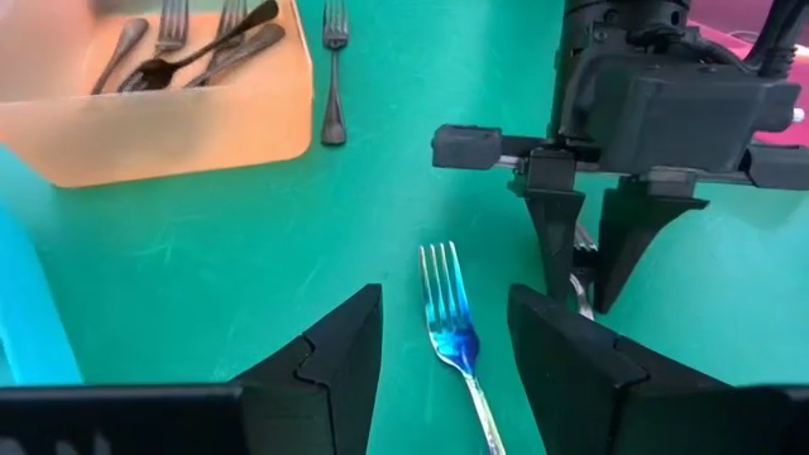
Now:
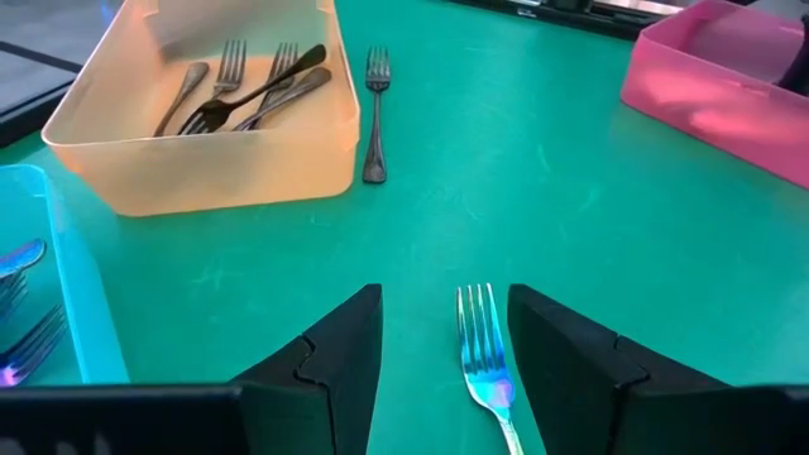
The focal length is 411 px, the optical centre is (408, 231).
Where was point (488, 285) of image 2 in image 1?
[451, 243]
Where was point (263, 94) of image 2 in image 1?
[210, 52]
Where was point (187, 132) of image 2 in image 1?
[128, 90]
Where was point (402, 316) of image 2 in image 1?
[366, 279]
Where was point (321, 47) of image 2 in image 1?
[273, 2]
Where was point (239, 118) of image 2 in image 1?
[185, 78]
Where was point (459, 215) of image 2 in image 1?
[422, 175]
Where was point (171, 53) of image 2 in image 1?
[104, 7]
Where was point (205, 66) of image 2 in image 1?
[144, 22]
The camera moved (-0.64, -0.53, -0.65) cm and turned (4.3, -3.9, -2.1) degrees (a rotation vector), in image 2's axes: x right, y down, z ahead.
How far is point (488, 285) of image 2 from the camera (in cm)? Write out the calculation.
Same point in image 1: (451, 243)
Lens distortion: small
Without the rotation = (451, 243) rotated by (-4.3, 3.9, 2.1) degrees = (479, 276)
Shift in x = 479 − 488 = -9 px, too small to triangulate
Depth by eye ≈ 26.3 cm
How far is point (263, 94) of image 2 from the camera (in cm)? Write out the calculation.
Same point in image 1: (210, 52)
Lens distortion: small
Without the rotation = (210, 52) rotated by (-4.3, 3.9, 2.1) degrees = (254, 86)
Shift in x = 254 − 263 = -9 px, too small to triangulate
Depth by eye ≈ 38.8 cm
